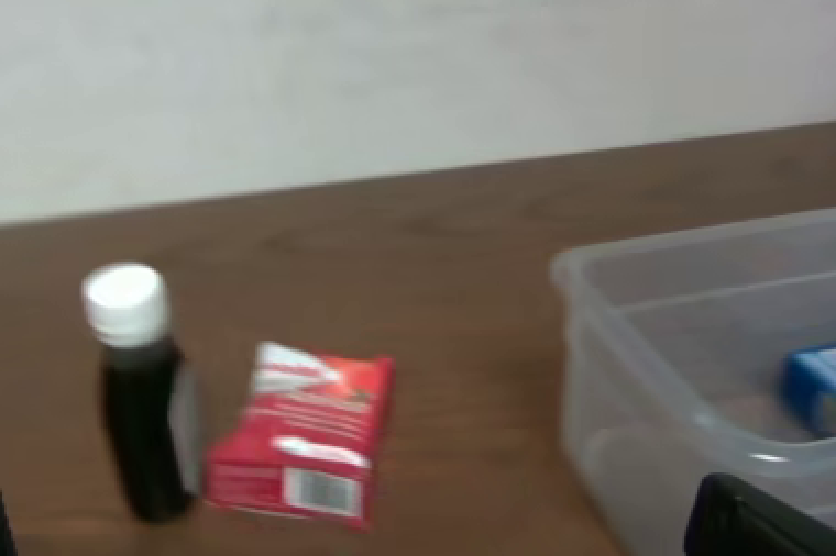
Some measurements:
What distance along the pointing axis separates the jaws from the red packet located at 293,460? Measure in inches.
The red packet located at 293,460 is 6.5 in ahead.
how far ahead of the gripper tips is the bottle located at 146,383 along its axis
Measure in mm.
Roughly 161 mm.
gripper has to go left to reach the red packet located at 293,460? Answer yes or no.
Yes
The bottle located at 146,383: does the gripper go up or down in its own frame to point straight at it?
For pointing at the bottle located at 146,383, the required vertical shift in the gripper frame is down.
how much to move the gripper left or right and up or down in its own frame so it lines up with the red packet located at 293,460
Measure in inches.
Shift 0.6 in to the left and 5.4 in down.
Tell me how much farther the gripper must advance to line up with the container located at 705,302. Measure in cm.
Around 22.2 cm to go.
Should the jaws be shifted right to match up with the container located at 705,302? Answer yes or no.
Yes
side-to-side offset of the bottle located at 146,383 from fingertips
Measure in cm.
Close to 7.2 cm to the left.
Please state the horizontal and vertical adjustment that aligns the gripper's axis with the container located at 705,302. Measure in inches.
To line the gripper up with the container located at 705,302 in its own frame, it should move 6.9 in to the right and 3.6 in down.
